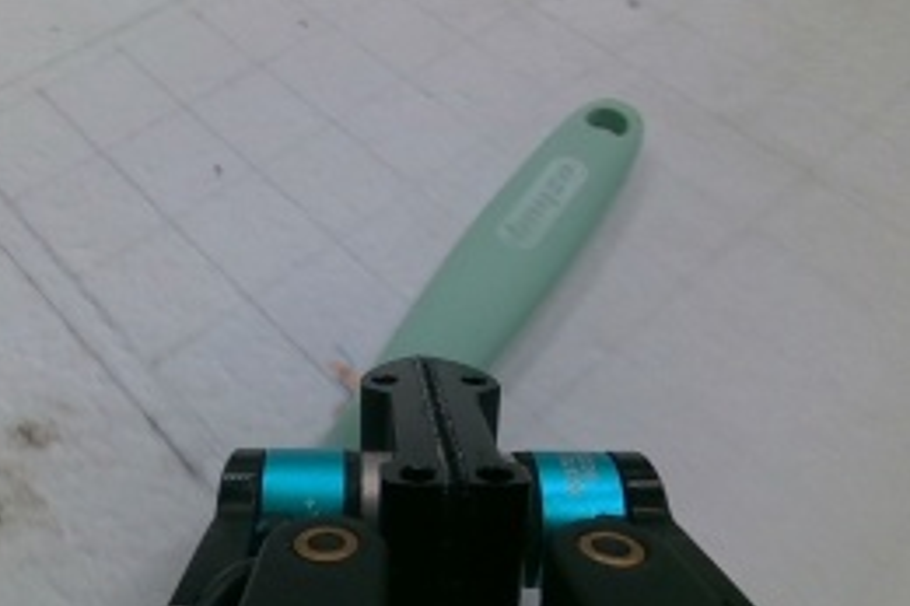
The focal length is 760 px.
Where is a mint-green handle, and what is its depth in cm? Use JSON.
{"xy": [526, 236], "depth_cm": 12.9}
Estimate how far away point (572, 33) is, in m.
0.166
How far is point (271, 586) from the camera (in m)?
0.064
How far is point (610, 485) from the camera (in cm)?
8.1
